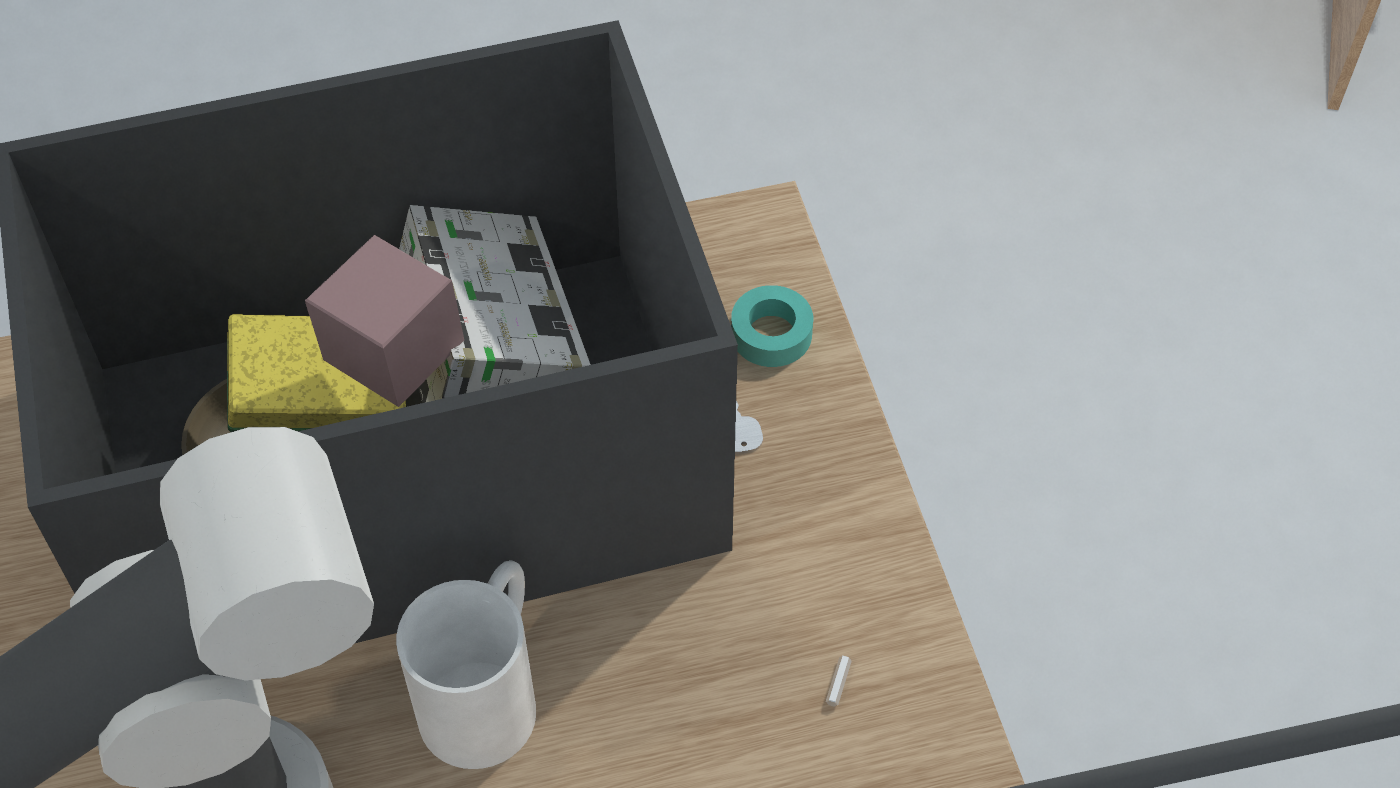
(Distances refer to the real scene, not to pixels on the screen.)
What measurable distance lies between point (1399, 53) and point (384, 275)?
1.860 metres

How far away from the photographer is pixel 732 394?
3.566ft

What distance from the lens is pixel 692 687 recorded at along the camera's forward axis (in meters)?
1.174

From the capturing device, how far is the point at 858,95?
2.509 m

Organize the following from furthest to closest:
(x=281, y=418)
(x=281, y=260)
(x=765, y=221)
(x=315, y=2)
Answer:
(x=315, y=2) > (x=765, y=221) > (x=281, y=260) > (x=281, y=418)

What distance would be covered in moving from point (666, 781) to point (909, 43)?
5.290 ft

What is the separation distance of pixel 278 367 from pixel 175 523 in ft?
0.944

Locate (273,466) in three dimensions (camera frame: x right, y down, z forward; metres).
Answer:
(-0.199, 0.034, 0.903)

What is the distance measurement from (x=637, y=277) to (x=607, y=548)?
21.2cm

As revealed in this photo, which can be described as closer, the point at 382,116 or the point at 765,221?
the point at 382,116

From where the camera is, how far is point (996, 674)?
79.85 inches

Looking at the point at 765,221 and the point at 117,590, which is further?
the point at 765,221

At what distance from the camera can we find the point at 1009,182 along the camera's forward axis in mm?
2422

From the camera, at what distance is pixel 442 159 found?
48.68 inches

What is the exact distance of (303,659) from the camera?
919 mm

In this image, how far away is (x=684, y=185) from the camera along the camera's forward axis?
2.420 metres

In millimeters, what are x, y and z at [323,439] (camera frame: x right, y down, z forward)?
(-198, 24, 1014)
